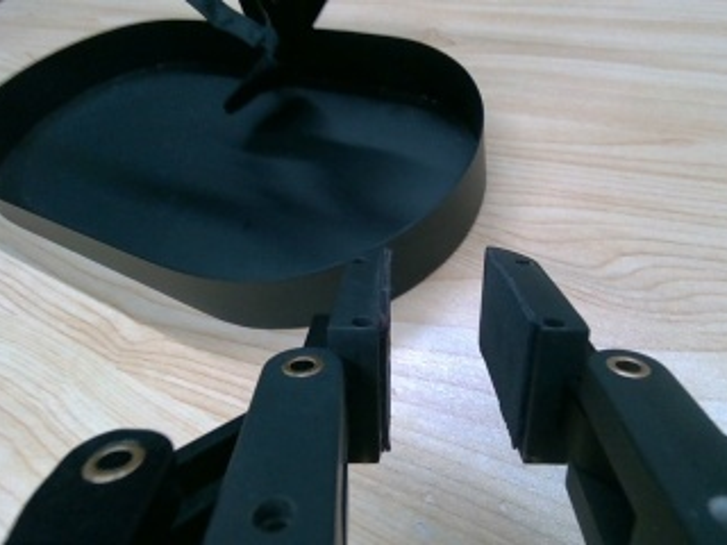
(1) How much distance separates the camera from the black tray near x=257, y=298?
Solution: 16.7 centimetres
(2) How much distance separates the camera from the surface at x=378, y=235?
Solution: 20.1 centimetres
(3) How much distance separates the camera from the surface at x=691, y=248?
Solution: 16.5 centimetres
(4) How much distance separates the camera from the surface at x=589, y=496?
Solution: 6.5 centimetres
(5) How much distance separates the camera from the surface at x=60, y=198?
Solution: 26.8 centimetres
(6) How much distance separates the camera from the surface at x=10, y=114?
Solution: 31.0 centimetres
